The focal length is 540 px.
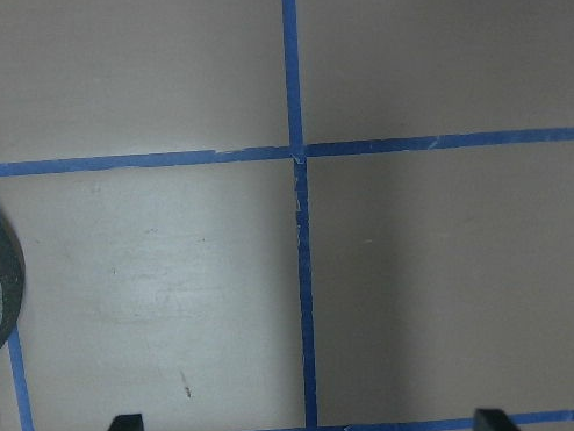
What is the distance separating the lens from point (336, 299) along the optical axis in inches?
17.25

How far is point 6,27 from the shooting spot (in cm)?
38.8

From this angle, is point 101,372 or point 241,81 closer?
point 241,81

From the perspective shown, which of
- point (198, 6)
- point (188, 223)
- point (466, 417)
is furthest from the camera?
point (466, 417)

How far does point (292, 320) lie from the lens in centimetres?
44.0

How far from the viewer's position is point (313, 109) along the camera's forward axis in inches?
16.13

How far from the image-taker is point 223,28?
15.58 inches

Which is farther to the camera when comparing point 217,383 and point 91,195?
point 217,383

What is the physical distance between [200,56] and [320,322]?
8.99 inches

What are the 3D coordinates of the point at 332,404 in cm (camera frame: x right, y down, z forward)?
(3.9, 16.1, 45.5)

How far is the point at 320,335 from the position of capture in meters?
0.44

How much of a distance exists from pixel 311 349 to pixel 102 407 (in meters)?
0.18

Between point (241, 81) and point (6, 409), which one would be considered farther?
point (6, 409)

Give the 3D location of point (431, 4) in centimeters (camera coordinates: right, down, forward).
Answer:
(10.5, -15.3, 40.0)

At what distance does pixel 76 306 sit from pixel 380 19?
32.4 cm

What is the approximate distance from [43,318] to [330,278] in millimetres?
236

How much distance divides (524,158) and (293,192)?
0.18m

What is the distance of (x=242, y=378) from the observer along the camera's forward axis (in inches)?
17.60

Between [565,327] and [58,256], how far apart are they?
1.366 ft

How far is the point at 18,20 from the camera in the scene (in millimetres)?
387

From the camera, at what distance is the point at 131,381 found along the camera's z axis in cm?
44.3

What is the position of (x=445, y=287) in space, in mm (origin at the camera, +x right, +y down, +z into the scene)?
(128, 58, 441)

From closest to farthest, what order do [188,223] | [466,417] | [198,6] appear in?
[198,6] < [188,223] < [466,417]
